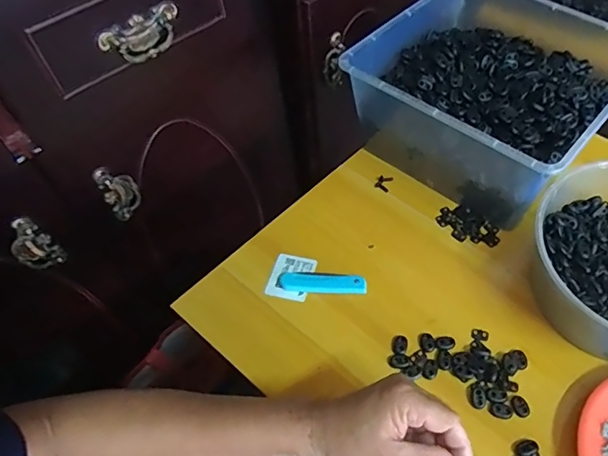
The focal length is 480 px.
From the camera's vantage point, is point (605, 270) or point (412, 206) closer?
point (605, 270)

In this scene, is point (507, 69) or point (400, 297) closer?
point (400, 297)

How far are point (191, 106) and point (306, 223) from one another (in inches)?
7.98

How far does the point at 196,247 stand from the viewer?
2.541ft

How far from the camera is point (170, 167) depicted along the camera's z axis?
2.148ft

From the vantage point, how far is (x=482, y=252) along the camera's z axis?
1.916ft

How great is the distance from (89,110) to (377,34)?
0.36 m

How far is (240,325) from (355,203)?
21.5 cm

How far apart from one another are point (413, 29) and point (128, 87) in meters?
0.39

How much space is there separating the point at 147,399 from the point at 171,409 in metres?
0.02

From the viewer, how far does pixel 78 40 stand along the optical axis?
0.49 m

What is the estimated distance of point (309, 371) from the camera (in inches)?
19.89

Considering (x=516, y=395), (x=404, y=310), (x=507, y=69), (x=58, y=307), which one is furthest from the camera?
(x=58, y=307)

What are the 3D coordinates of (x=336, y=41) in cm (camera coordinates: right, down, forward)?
(5.0, -26.5, 70.5)

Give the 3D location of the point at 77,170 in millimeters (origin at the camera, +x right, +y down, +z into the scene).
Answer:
(-253, -64, 587)

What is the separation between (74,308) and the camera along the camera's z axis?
2.413 ft

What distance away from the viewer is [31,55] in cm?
47.5

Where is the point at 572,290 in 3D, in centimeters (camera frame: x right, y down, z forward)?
(26.8, 6.2, 45.1)

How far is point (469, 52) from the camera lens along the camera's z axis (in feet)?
2.16

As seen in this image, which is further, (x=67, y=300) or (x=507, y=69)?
(x=67, y=300)

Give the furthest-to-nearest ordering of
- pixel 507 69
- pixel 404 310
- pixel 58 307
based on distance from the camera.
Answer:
1. pixel 58 307
2. pixel 507 69
3. pixel 404 310

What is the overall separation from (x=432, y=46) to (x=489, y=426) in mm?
520

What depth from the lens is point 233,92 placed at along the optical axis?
66.0 centimetres
